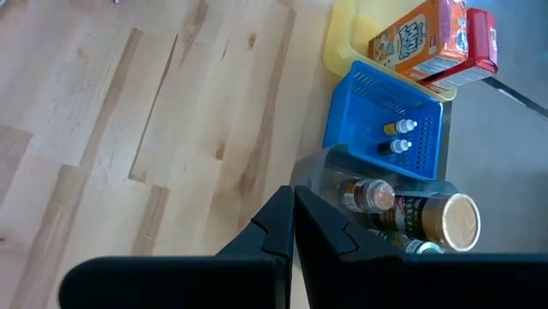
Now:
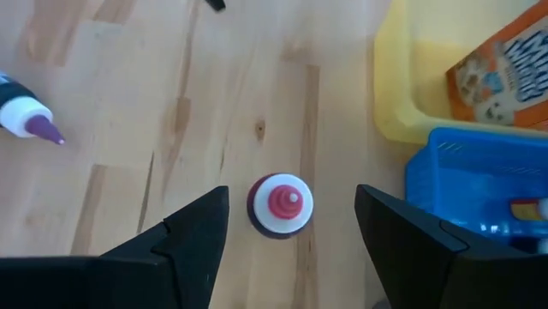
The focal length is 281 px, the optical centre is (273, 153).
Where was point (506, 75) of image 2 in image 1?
[397, 45]
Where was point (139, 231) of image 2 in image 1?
[162, 81]
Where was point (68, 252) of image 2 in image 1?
[109, 82]
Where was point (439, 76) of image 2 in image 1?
[365, 43]
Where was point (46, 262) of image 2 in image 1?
on the gripper
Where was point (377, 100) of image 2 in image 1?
[327, 44]
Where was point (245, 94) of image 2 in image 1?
[245, 14]
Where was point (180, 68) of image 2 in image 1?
out of view
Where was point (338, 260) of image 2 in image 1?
[286, 131]
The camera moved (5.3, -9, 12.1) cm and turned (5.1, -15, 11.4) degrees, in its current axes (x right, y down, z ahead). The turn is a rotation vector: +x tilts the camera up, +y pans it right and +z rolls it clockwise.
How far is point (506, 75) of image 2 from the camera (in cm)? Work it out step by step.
Match in image 1: (397, 45)
Lens distortion: small
With the camera's turn undone = (397, 45) rotated by (-5.1, 15, -11.4) degrees = (465, 26)
Shift in y = 26 - 75 = -49 px
Pixels from centre = 26 - 153 = -127 px
Depth = (focal length * move down - pixels from centre * move ahead) / shift = (281 * (-9) - (-127) * 12.1) / (-49) = (-2529 - (-1536.7)) / (-49) = -992.3 / (-49) = 20.3 cm
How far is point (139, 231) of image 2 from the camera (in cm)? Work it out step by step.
Match in image 1: (162, 81)
Lens distortion: small
With the camera's turn undone = (162, 81) rotated by (-5.1, 15, -11.4) degrees = (233, 125)
Shift in y = 125 - 231 = -106 px
Pixels from centre = 125 - 153 = -28 px
Depth = (focal length * move down - pixels from centre * move ahead) / shift = (281 * (-9) - (-28) * 12.1) / (-106) = (-2529 - (-338.8)) / (-106) = -2190.2 / (-106) = 20.7 cm
